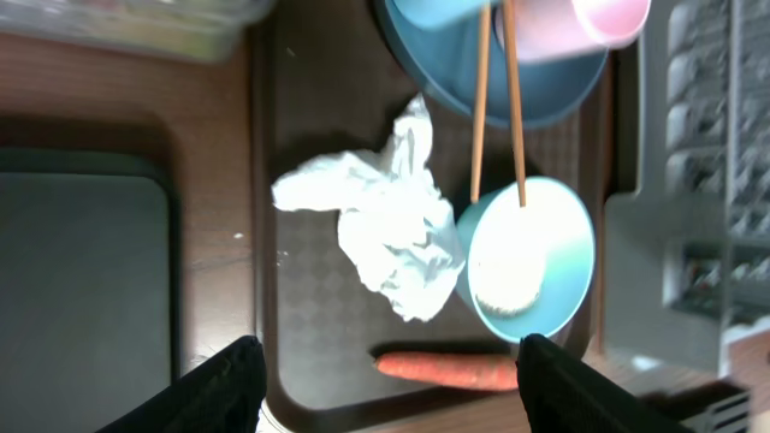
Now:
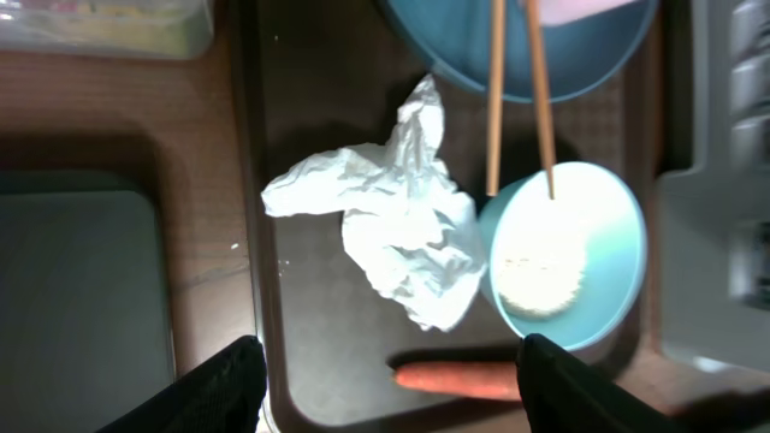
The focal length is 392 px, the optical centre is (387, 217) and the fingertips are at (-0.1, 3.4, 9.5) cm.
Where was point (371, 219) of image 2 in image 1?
[365, 217]
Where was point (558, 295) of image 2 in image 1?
[522, 297]
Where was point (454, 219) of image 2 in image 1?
[435, 224]
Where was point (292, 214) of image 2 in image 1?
[296, 209]
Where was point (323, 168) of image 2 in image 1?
[327, 168]
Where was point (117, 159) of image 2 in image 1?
[136, 147]
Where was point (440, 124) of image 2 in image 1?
[430, 137]
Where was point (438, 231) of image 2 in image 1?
[423, 232]
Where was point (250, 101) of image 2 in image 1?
[263, 105]
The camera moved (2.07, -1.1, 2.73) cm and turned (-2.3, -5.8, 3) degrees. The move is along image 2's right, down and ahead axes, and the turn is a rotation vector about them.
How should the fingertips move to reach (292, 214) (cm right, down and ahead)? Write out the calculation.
Match in image 1: (296, 209)
Lens distortion: small
Without the rotation = (296, 209) rotated by (2.3, 5.8, -3) degrees = (336, 197)
Parallax in x = 336 - 292 = 44 px
Pixels from centre = 336 - 387 = -51 px
Depth = (focal length * move right - pixels from centre * move ahead) / parallax = (392 * 2.07 - (-51) * 2.73) / 44 = (811.44 - (-139.23)) / 44 = 950.67 / 44 = 21.6 cm
Right of the camera = (x - centre x) * depth / focal length = (292 - 387) * 21.6 / 392 = -5.2 cm
Down from the camera = (y - centre y) * depth / focal length = (214 - 217) * 21.6 / 392 = -0.2 cm
Offset = (right, down, depth) - fingertips = (-5.2, -0.2, 21.6) - (-0.1, 3.4, 9.5) = (-5.1, -3.6, 12.1) cm
If I closed now, would that point be between the fingertips? no
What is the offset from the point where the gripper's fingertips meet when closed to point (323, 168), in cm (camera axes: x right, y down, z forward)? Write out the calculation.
Match in image 1: (327, 168)
Lens distortion: small
Without the rotation = (327, 168) rotated by (2.3, 5.8, -3) degrees = (364, 155)
Parallax in x = 364 - 323 = 41 px
Pixels from centre = 364 - 387 = -23 px
Depth = (focal length * move right - pixels from centre * move ahead) / parallax = (392 * 2.07 - (-23) * 2.73) / 41 = (811.44 - (-62.79)) / 41 = 874.23 / 41 = 21.3 cm
Right of the camera = (x - centre x) * depth / focal length = (323 - 387) * 21.3 / 392 = -3.5 cm
Down from the camera = (y - centre y) * depth / focal length = (168 - 217) * 21.3 / 392 = -2.7 cm
Offset = (right, down, depth) - fingertips = (-3.5, -2.7, 21.3) - (-0.1, 3.4, 9.5) = (-3.4, -6.1, 11.8) cm
If I closed now, would that point be between the fingertips? no
